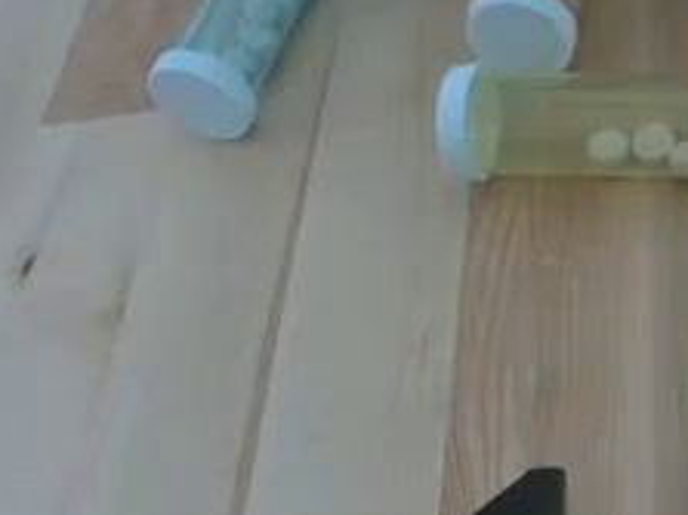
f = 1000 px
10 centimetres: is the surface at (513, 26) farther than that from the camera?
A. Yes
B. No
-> A
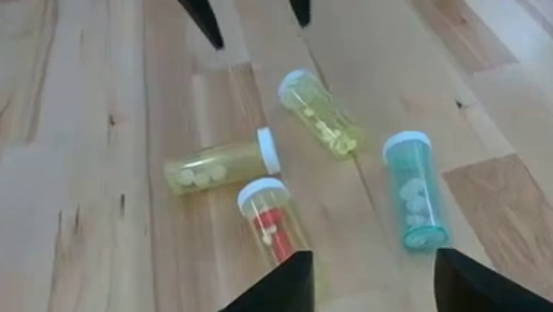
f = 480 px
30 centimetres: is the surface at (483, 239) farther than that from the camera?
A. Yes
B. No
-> B
